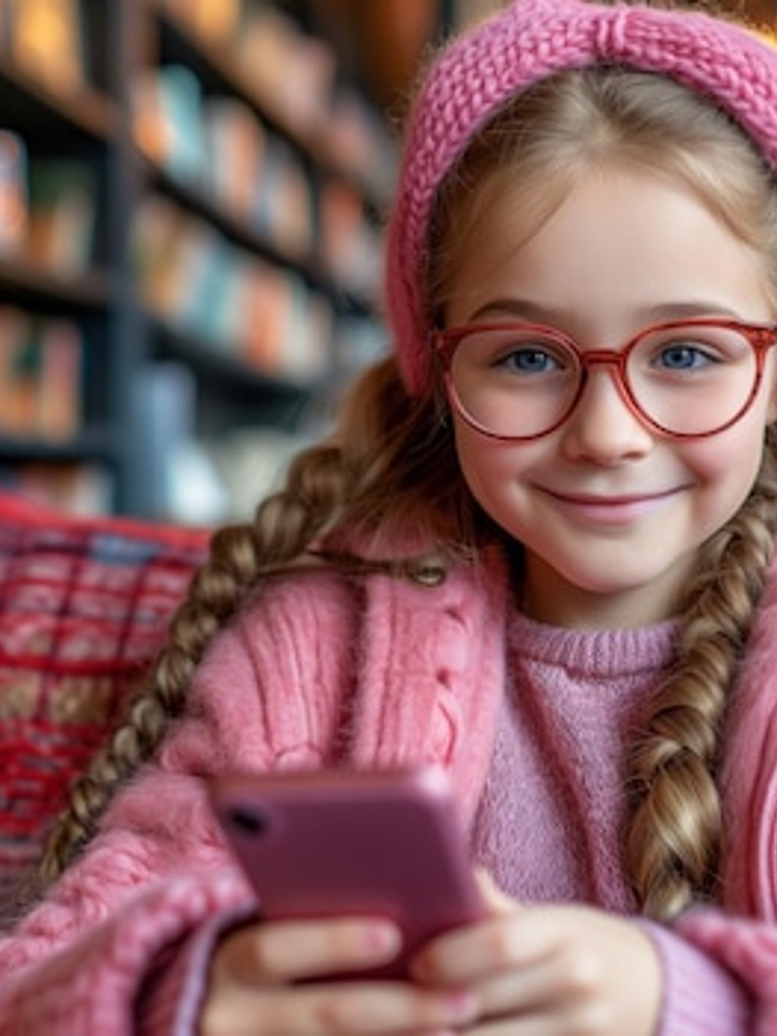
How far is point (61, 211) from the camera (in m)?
3.498
